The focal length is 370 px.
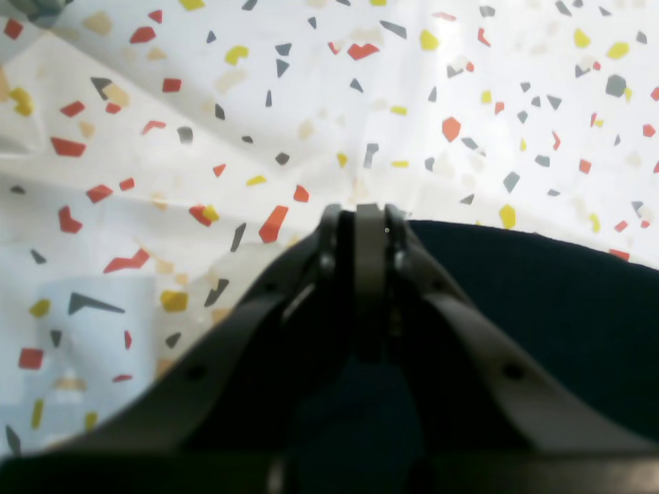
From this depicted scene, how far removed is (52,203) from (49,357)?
0.07 meters

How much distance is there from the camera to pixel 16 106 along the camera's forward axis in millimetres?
180

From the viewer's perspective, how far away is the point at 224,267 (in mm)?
189

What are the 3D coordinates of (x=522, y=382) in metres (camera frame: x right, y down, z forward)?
(0.032, 0.022, 0.059)

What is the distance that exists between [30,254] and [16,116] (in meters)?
0.06

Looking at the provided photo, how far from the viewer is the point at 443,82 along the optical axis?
0.20 metres

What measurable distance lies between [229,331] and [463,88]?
0.19 metres

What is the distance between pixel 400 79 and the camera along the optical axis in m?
0.20

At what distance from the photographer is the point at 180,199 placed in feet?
0.62

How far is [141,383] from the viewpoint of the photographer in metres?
0.18

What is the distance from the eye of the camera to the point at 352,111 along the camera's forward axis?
0.20 metres

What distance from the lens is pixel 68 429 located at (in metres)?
0.18

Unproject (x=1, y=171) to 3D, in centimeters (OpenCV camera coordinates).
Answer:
(-14.8, -3.4, 17.9)

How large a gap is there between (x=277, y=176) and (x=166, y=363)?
10.6 centimetres

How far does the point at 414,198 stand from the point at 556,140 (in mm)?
97

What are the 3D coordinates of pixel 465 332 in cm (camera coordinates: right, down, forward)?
(2.6, 1.7, 7.0)

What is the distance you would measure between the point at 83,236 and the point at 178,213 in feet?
0.14

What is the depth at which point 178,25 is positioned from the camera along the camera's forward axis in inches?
7.54
